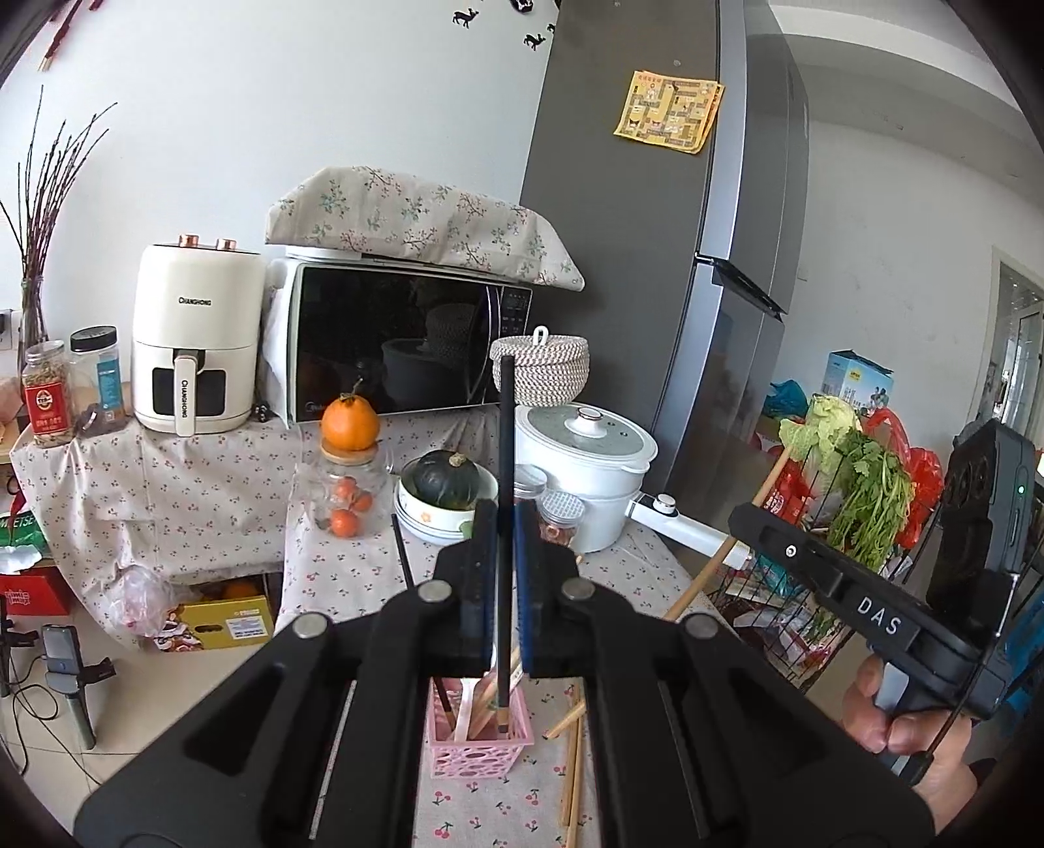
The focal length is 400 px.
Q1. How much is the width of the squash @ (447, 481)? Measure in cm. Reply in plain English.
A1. Width-wise, the squash @ (447, 481) comes in at 10.1 cm.

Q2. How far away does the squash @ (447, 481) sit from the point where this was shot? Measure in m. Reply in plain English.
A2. In this image, the depth of the squash @ (447, 481) is roughly 0.558 m.

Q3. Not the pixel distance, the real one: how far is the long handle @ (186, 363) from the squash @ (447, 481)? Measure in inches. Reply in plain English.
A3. The straight-line distance between the long handle @ (186, 363) and the squash @ (447, 481) is 16.2 in.

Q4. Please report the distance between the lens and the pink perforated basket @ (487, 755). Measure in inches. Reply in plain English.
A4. Relative to the camera, the pink perforated basket @ (487, 755) sits at a depth of 8.7 in.

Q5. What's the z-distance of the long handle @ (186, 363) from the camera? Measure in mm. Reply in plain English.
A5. Measured from the camera, the long handle @ (186, 363) is 414 mm away.

